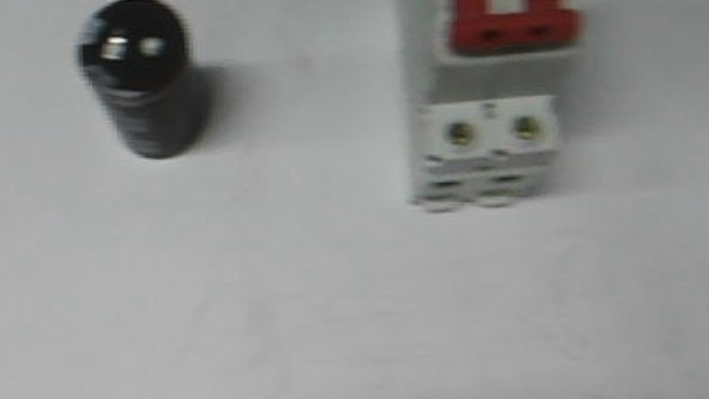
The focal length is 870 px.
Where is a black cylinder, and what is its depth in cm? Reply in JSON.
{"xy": [135, 62], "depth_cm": 23.2}
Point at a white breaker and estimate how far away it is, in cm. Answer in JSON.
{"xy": [490, 7], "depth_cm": 21.6}
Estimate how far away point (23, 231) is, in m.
0.28
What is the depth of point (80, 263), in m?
0.27
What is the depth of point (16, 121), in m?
0.28
